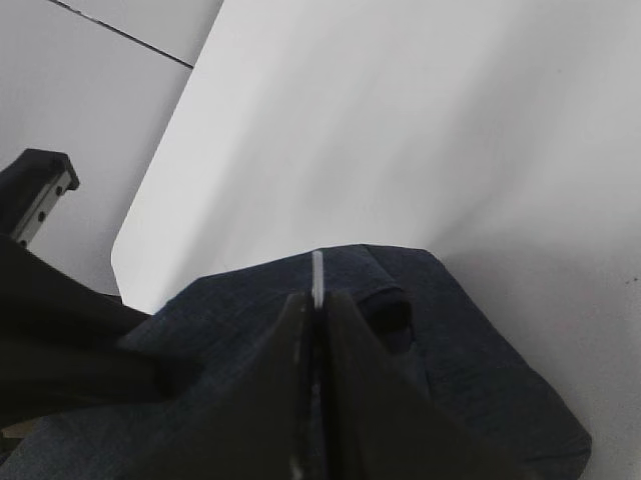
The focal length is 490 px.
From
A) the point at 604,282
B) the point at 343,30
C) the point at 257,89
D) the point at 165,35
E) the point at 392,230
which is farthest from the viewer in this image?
the point at 165,35

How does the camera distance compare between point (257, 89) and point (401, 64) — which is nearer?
point (401, 64)

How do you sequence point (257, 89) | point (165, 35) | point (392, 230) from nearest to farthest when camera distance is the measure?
1. point (392, 230)
2. point (257, 89)
3. point (165, 35)

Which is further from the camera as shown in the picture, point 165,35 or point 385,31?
point 165,35

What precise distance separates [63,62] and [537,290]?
2.049 feet

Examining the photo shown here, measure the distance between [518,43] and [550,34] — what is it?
1.9cm

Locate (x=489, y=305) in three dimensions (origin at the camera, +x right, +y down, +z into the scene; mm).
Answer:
(90, 45, 266)

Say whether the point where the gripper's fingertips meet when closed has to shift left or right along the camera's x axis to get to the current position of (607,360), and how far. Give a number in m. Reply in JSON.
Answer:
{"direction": "right", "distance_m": 0.128}

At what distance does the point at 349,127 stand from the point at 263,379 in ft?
1.106

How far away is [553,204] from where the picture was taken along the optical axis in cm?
25.6

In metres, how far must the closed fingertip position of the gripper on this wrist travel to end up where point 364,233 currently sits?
0.234

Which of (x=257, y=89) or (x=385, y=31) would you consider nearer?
(x=385, y=31)

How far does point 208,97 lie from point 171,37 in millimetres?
116

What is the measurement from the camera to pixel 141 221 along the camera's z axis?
0.702 m

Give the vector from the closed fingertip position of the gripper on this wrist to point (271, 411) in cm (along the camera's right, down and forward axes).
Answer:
(-0.6, 0.2, -5.0)

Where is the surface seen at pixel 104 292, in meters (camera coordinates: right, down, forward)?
(-0.362, 0.117, 0.820)

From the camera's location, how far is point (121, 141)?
2.347ft

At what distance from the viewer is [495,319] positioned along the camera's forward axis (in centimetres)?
26.1

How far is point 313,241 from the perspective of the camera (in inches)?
15.48

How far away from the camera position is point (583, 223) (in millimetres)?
243

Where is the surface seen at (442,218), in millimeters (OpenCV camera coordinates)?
(74, -2, 305)

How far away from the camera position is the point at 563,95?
267mm

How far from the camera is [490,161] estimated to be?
0.290m

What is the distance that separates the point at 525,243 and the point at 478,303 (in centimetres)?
4.1

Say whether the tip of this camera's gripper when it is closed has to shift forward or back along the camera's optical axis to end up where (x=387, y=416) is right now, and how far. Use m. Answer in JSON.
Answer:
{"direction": "back", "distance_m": 0.052}

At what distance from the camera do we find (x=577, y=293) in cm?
23.7

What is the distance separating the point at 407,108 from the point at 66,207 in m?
0.577
